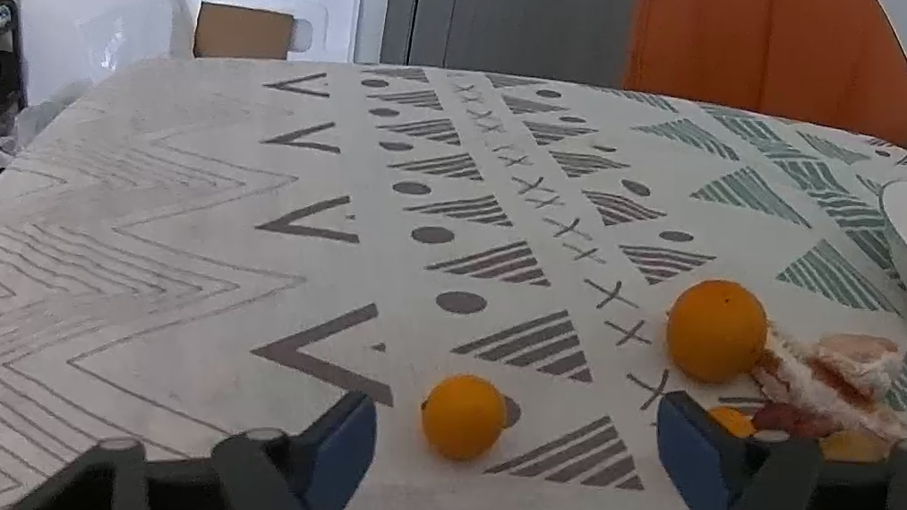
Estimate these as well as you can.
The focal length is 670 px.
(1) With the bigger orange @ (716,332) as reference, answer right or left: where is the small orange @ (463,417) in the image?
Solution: left
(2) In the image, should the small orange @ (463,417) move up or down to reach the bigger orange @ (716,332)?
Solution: up
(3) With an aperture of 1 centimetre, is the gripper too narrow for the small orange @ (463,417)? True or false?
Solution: true
